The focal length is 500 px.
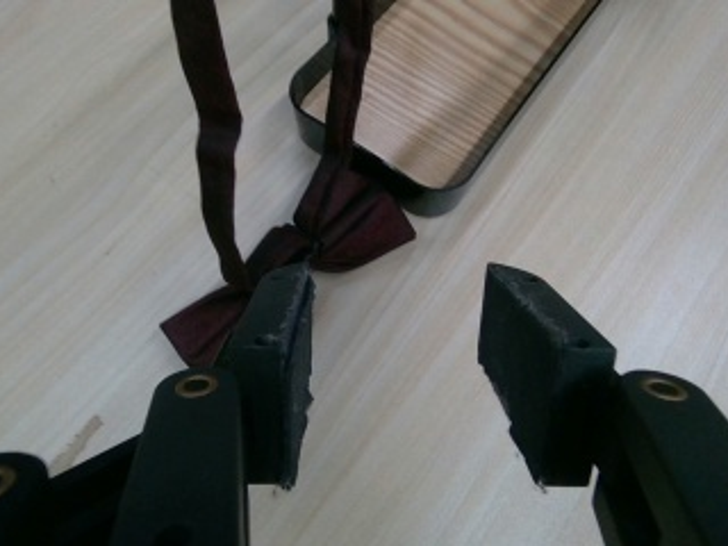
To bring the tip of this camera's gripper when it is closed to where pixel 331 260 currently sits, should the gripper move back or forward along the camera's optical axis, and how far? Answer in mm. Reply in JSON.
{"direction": "forward", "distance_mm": 120}

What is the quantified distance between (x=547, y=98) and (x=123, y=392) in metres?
0.26

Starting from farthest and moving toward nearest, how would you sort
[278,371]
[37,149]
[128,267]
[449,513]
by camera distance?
[37,149] > [128,267] > [449,513] > [278,371]

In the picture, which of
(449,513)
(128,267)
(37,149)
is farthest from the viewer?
(37,149)

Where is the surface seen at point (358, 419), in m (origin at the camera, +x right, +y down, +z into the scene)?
(-0.003, 0.064, 0.217)

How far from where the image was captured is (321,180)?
0.21 m

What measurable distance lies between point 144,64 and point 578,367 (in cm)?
28.7

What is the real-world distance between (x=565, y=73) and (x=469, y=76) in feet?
0.19

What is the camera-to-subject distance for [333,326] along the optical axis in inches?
9.04

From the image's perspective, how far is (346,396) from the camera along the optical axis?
0.22 m

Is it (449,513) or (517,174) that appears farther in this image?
(517,174)

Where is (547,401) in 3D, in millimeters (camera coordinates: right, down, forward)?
(28, 20, 76)

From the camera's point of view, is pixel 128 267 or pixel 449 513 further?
pixel 128 267

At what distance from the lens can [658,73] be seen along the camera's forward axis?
0.28 m

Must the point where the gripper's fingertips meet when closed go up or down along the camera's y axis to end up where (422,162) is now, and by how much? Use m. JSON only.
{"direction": "up", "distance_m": 0.063}

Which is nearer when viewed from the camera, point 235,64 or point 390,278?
point 390,278

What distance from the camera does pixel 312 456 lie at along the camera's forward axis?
211mm

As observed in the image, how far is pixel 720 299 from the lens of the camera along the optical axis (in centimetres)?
23.8

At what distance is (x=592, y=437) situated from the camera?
0.08 metres

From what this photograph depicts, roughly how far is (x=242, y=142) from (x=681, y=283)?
0.23m

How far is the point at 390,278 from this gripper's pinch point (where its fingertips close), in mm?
124

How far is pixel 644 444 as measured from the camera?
61 mm

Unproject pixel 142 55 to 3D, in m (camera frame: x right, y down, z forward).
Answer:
(-0.126, -0.124, 0.277)

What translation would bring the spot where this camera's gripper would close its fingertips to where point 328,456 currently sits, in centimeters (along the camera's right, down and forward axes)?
(-2.3, 7.1, 9.8)

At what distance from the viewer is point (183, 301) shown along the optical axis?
0.23 meters

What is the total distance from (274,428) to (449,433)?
0.515 feet

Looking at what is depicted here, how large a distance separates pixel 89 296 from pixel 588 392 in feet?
0.75
